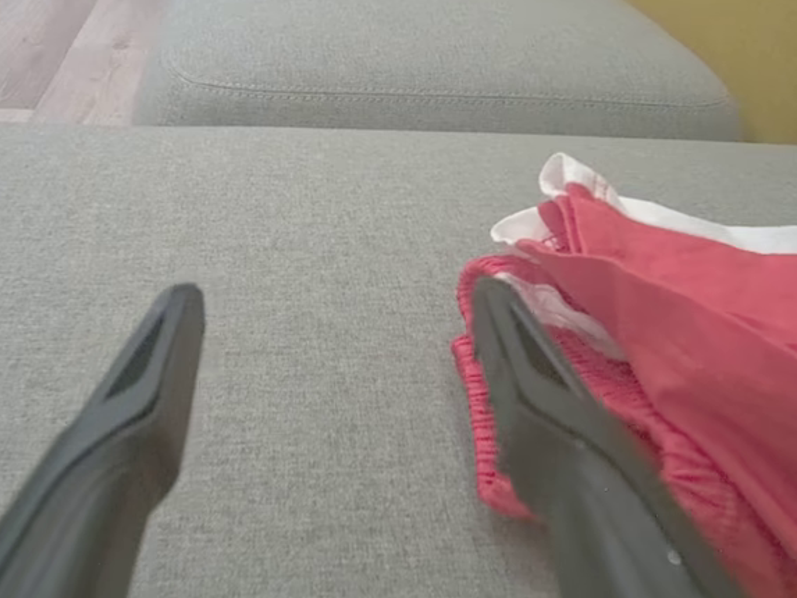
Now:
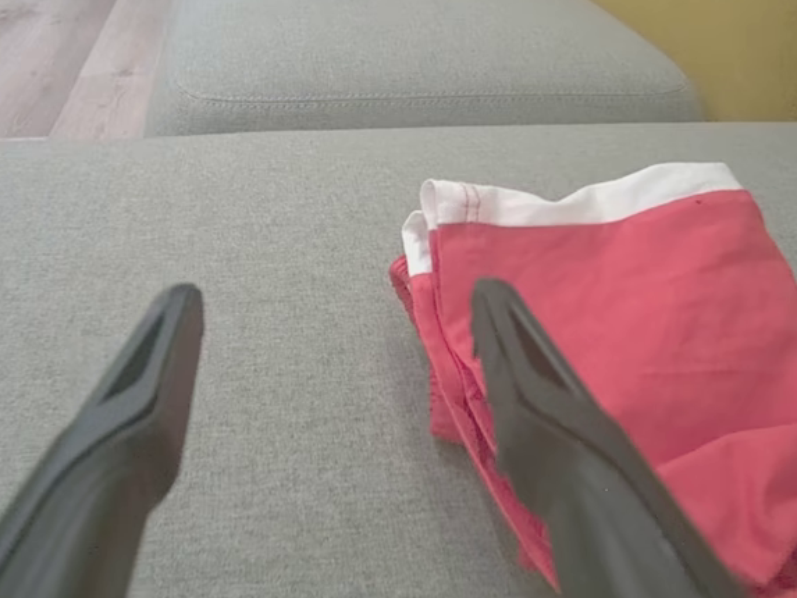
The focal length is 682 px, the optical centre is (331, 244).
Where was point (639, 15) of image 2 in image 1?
[673, 18]
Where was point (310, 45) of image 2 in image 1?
[321, 30]
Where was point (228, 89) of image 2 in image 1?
[228, 74]
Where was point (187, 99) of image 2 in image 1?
[181, 82]
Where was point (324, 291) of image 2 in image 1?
[333, 342]
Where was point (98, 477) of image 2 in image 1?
on the gripper
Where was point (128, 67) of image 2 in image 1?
[124, 40]
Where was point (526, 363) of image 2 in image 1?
on the gripper
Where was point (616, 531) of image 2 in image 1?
on the gripper
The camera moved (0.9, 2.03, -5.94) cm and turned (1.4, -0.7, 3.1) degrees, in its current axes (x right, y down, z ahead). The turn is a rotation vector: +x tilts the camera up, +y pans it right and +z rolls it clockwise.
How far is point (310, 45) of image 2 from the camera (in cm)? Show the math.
Match in image 1: (321, 30)
Lens distortion: small
Without the rotation = (321, 30) rotated by (-1.4, 0.7, -3.1) degrees = (318, 49)
Parallax in x = 318 - 310 = 8 px, too small to triangulate
Estimated depth ~ 66.4 cm
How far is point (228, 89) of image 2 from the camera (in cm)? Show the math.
Match in image 1: (228, 74)
Lens distortion: small
Without the rotation = (228, 74) rotated by (-1.4, 0.7, -3.1) degrees = (229, 97)
Parallax in y = 97 - 89 = 8 px, too small to triangulate
Estimated depth ~ 62.3 cm
